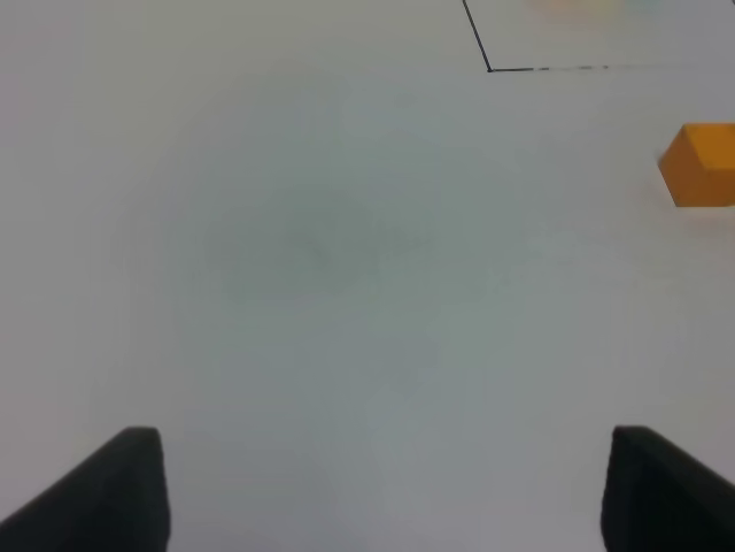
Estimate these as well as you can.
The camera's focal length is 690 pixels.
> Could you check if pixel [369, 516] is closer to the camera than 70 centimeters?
yes
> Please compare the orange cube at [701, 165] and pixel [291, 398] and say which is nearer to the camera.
pixel [291, 398]
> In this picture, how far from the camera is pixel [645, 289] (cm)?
approximately 40.5 centimeters
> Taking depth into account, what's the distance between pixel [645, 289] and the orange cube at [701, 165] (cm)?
approximately 9.2 centimeters
